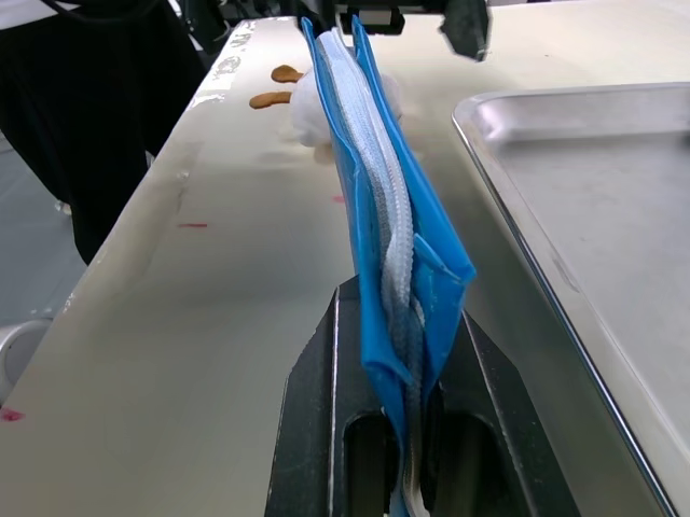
closest to lens, the point at [184, 214] or the point at [569, 282]: The point at [569, 282].
closest to lens, the point at [126, 251] or the point at [171, 156]: The point at [126, 251].
closest to lens, the point at [666, 147] or the point at [142, 295]: The point at [142, 295].
the point at [136, 326] camera depth: 7.2 inches.
